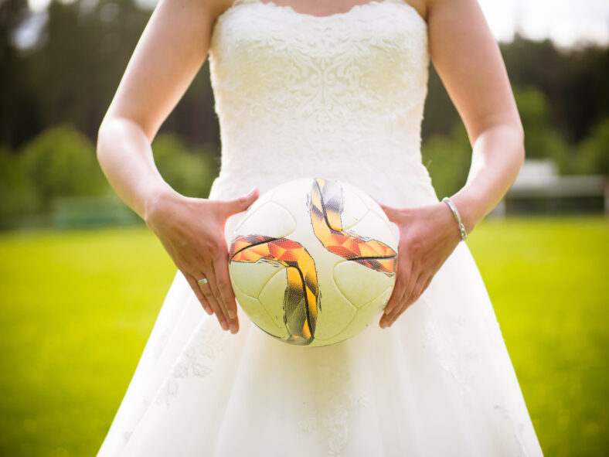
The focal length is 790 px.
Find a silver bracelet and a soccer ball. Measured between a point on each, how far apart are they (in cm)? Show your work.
Silver bracelet: pixel (457, 217), depth ≈ 105.8 cm
Soccer ball: pixel (312, 261), depth ≈ 98.1 cm
Difference in the image plane ≈ 20.2 cm
Depth difference = 105.8 - 98.1 = 7.7 cm
Straight-line distance = √(difference in the image plane² + depth difference²) = √(20.2² + 7.7²) = 21.6 cm
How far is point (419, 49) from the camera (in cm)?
120.8
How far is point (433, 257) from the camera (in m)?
1.052
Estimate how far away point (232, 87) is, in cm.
121.6
